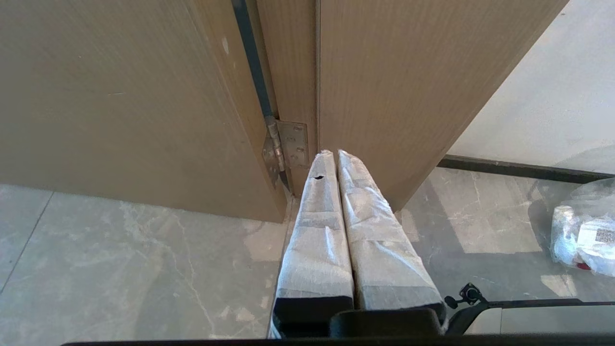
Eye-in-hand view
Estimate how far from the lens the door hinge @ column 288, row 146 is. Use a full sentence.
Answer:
The camera is separated from the door hinge @ column 288, row 146 by 52.4 cm.
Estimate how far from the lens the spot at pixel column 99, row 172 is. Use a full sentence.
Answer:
The camera is separated from the spot at pixel column 99, row 172 by 59.1 cm.
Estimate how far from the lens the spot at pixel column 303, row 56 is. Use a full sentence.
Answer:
The camera is separated from the spot at pixel column 303, row 56 by 33.2 cm.
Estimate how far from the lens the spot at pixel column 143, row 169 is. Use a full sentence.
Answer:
The camera is separated from the spot at pixel column 143, row 169 by 54.1 cm.
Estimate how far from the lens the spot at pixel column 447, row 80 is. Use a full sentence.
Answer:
The camera is separated from the spot at pixel column 447, row 80 by 31.7 cm.
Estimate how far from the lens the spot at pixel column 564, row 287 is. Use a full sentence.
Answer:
The camera is separated from the spot at pixel column 564, row 287 by 66.8 cm.
